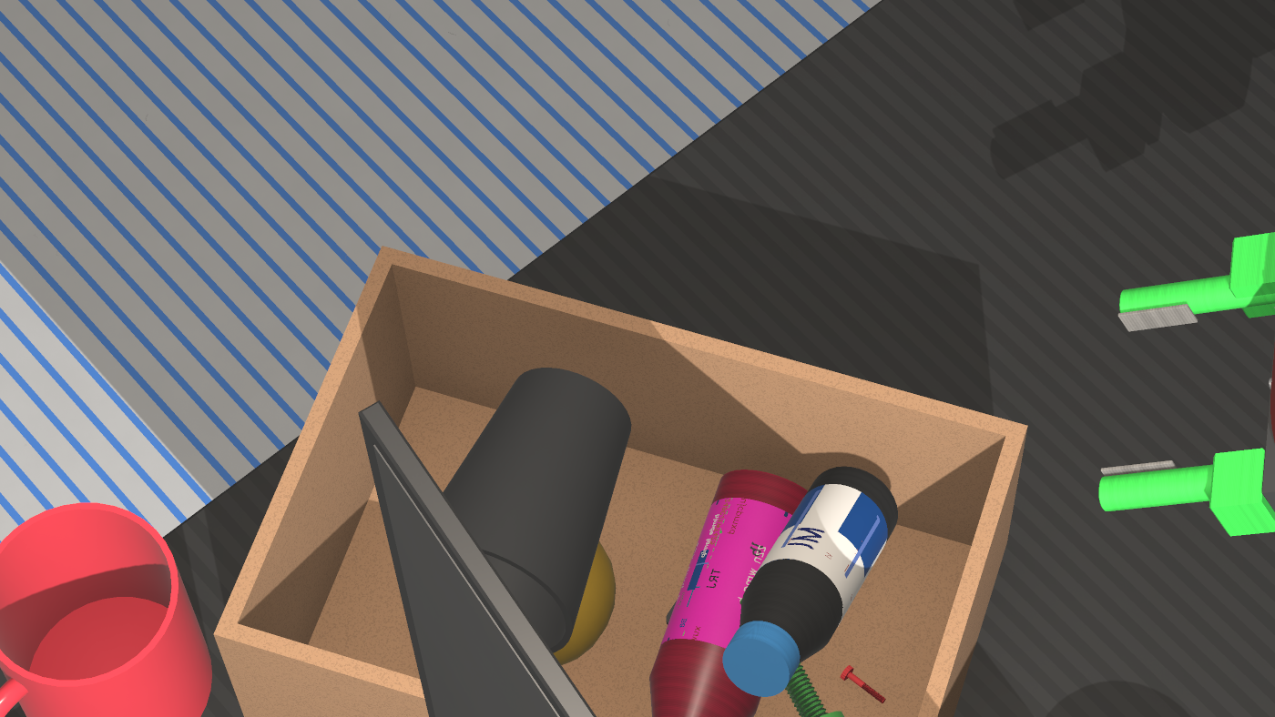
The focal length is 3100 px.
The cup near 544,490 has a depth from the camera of 4 ft.
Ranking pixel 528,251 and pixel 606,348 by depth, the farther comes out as pixel 528,251.
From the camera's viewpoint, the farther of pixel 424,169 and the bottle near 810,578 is pixel 424,169.
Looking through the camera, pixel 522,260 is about 8 ft away.
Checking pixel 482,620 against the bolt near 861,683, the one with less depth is pixel 482,620.
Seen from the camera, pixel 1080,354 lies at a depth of 5 ft.
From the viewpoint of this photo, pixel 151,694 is 4 ft away.
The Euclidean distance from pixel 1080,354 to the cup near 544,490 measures 1 ft.
